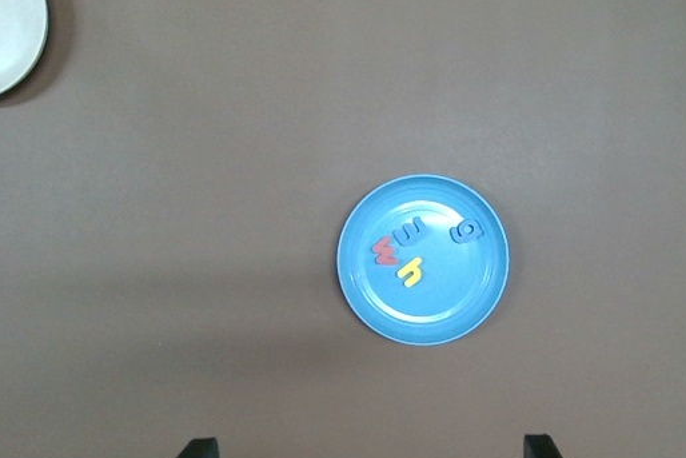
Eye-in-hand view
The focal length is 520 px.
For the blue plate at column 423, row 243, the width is 7.7 in.
